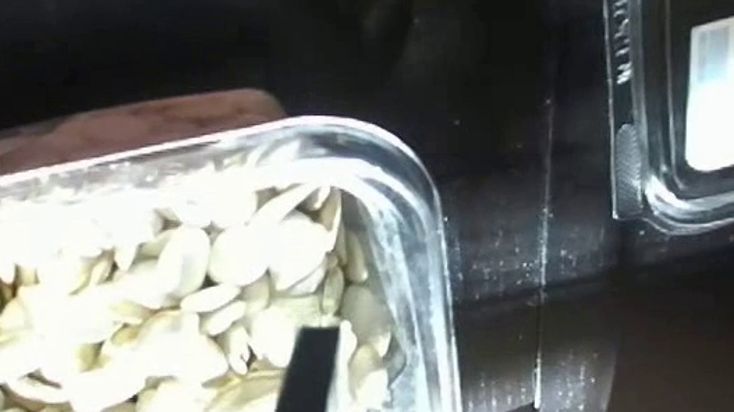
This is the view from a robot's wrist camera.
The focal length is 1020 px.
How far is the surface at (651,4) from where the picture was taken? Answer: 28.1 cm
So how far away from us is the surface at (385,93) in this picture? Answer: 27.8 cm
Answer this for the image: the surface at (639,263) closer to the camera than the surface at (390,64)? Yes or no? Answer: no
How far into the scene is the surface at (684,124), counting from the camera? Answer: 30.7 cm
